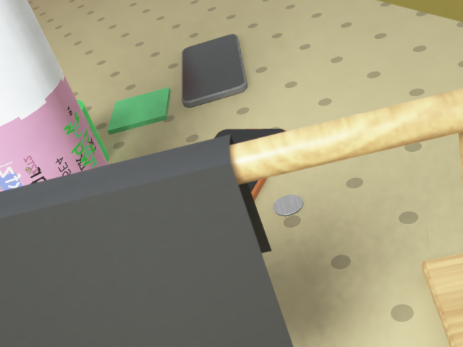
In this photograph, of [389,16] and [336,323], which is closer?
[336,323]

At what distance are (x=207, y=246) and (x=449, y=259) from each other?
18.4 centimetres

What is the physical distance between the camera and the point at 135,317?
251 millimetres

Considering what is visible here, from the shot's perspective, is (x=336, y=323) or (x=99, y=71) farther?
(x=99, y=71)

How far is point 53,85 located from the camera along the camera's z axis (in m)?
0.346

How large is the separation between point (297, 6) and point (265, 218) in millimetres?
401

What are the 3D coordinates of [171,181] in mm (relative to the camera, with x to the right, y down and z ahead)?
(-21, 3, 214)

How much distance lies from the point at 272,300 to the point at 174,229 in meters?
0.052

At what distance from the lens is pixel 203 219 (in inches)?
8.79

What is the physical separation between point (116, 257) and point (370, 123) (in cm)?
10.7

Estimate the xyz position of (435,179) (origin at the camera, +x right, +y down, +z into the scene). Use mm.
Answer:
(144, 4, 429)

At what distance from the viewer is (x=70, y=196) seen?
8.72 inches

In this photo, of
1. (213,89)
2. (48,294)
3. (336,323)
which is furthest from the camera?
(213,89)

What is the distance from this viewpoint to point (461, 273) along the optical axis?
0.342m

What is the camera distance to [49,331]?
0.256 meters

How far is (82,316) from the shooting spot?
0.252 meters

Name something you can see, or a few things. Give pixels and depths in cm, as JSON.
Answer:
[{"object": "coin", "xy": [288, 205], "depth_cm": 44.9}]

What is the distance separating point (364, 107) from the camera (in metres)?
0.530
